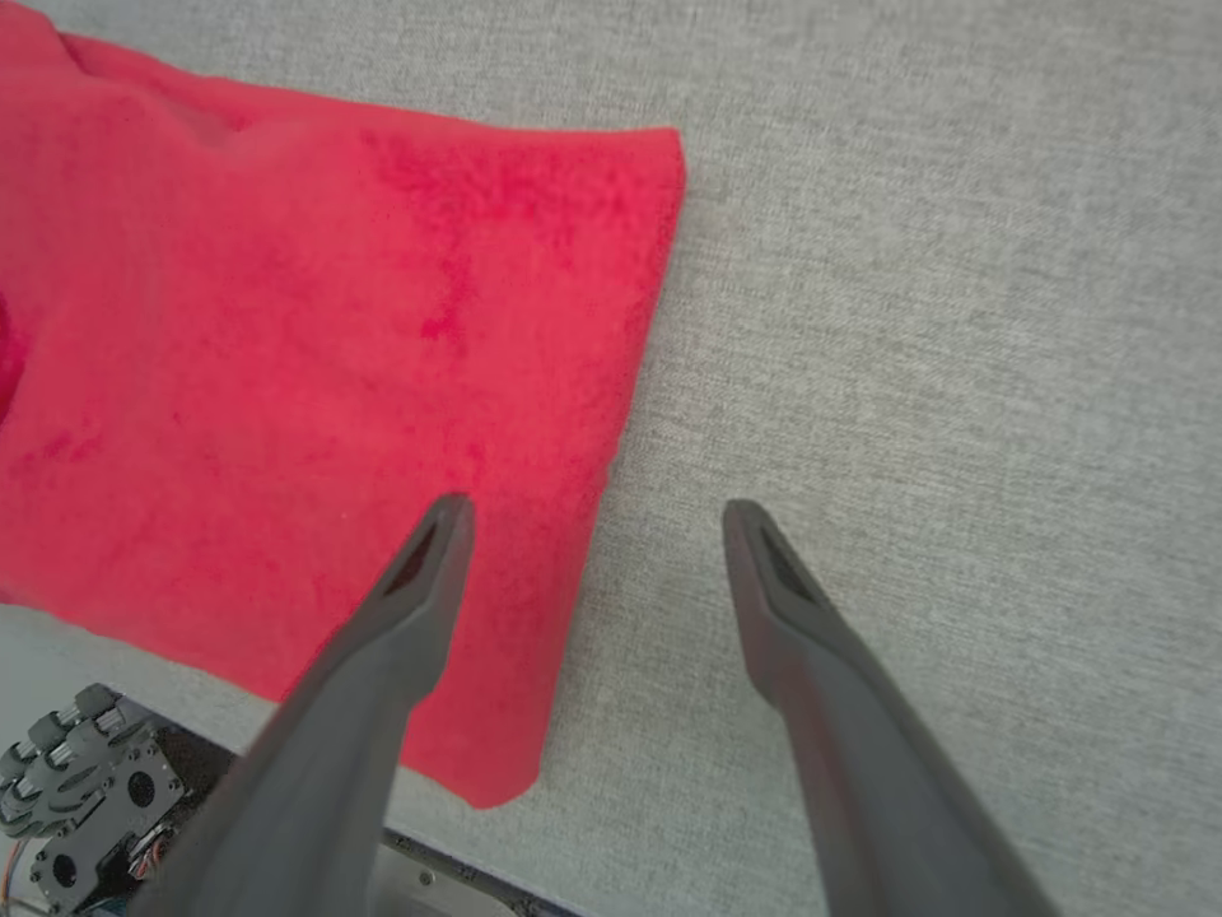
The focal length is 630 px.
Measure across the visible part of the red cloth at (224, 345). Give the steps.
Physical span ≈ 14.9 cm
Edges: (152, 651), (285, 91)
Span in pixels = sqrt((285 - 152)^2 + (651 - 91)^2) = 576 px
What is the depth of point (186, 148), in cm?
14.6
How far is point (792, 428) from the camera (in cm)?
14.2
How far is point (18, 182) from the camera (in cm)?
15.9
